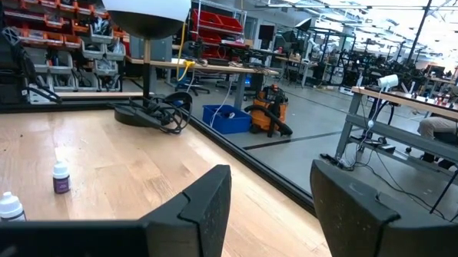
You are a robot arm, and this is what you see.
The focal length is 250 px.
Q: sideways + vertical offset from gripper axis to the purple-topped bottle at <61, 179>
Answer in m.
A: The sideways and vertical offset from the gripper's axis to the purple-topped bottle at <61, 179> is 0.260 metres left and 0.124 metres down.
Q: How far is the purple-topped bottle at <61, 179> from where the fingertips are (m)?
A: The purple-topped bottle at <61, 179> is located 0.345 metres from the end effector's fingertips.
